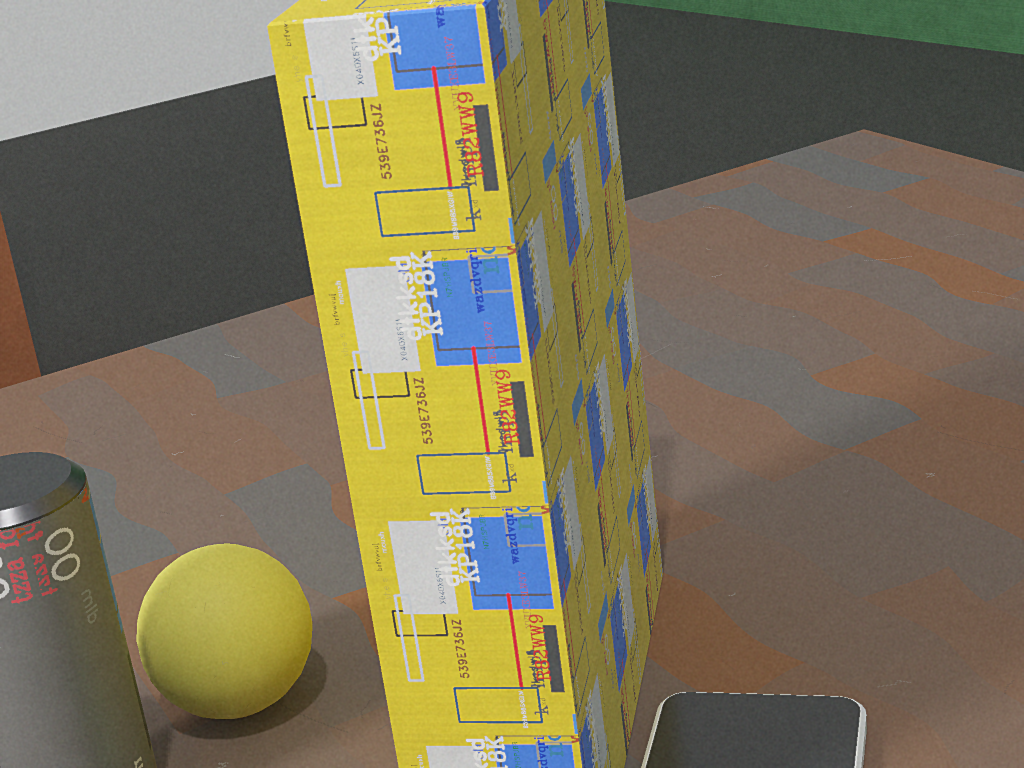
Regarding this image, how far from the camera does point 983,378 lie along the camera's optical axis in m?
0.890

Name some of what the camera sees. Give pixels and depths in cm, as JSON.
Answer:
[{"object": "ball", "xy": [224, 631], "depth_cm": 65.3}]

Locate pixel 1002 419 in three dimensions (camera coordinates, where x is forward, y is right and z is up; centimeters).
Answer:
(84.5, 23.2, -1.7)

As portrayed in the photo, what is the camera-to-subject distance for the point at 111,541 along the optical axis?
2.764 ft

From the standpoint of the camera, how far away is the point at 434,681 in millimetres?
546

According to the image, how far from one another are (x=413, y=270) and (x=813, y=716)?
0.244 metres

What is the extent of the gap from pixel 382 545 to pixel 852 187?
732mm

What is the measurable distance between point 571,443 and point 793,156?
758 mm

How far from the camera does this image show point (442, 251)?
1.596 ft

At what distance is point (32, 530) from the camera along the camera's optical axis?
22.63 inches

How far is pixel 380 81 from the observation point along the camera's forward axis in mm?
470

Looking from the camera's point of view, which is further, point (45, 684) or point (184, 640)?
point (184, 640)

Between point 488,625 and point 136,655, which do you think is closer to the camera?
point 488,625

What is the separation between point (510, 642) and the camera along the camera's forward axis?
0.535 m

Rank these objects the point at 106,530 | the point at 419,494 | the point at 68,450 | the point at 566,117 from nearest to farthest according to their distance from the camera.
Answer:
1. the point at 419,494
2. the point at 566,117
3. the point at 106,530
4. the point at 68,450

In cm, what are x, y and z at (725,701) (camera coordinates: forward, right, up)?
(64.6, 7.7, -11.5)

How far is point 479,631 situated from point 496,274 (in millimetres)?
115

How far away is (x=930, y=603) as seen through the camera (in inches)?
27.75
